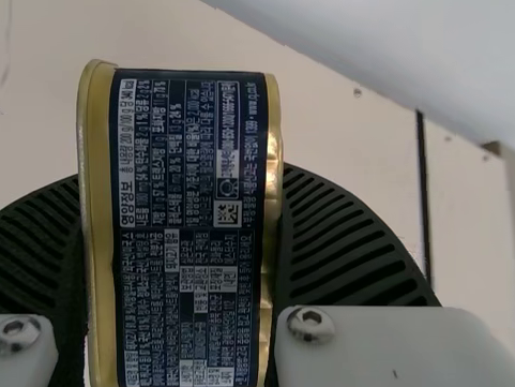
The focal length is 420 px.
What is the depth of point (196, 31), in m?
0.532
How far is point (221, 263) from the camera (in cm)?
10.3
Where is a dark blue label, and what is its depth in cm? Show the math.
Pixel: (188, 131)
Opposite edges: (115, 229), (261, 229)
Size in the image = 261 - 115 = 146 px
True size ~ 3.5 cm
Depth = focal length * true size / size in the image = 420 * 3.5 / 146 = 10.1 cm
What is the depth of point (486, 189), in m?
0.812
